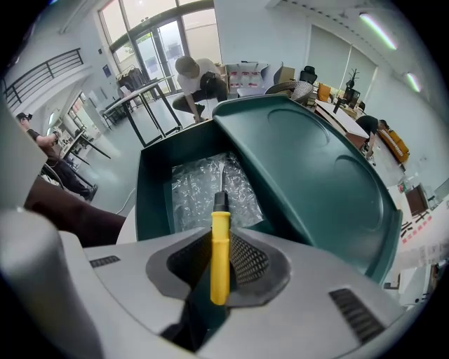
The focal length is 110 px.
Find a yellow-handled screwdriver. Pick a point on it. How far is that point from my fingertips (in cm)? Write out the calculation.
Where the fingertips would meet: pixel (216, 226), depth ≈ 10.7 cm
Yellow-handled screwdriver: pixel (219, 252), depth ≈ 8.5 cm
Forward = object depth − fingertip depth = 8.5 − 10.7 = -2.2 cm
Right of the fingertips ≈ 0.4 cm
Down from the fingertips ≈ 1.5 cm
Distance = √(forward² + right² + down²) = √((-2.2)² + 0.4² + 1.5²) = 2.7 cm
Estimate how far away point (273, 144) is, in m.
0.100
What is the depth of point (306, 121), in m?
0.115
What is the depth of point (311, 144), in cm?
9.5
